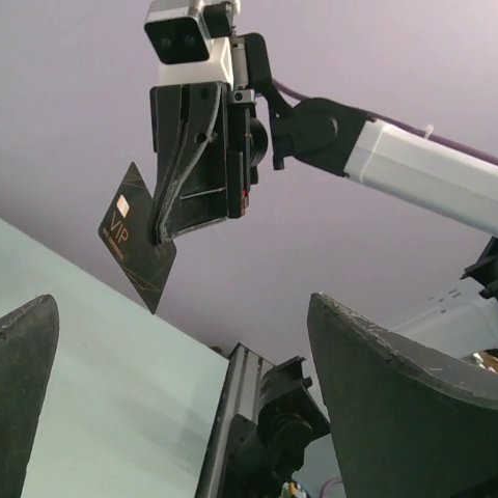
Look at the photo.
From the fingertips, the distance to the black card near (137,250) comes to 4.6 inches.
